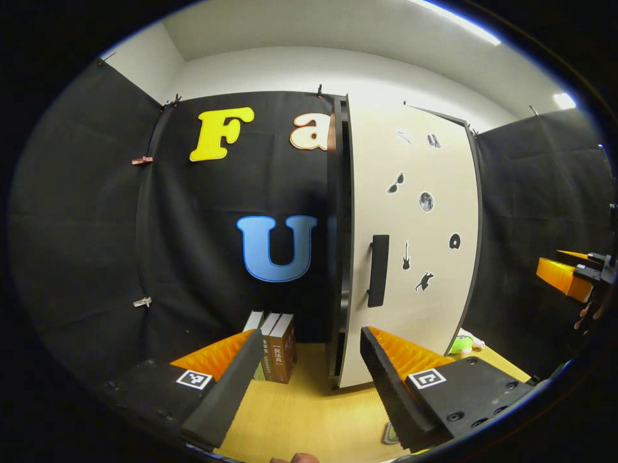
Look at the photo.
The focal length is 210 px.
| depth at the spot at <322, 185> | 86.1 cm |
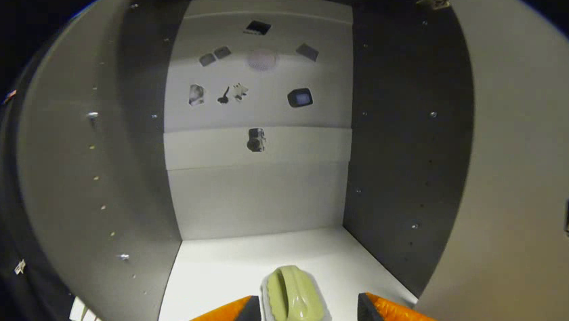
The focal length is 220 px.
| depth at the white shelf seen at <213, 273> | 29.6 cm |
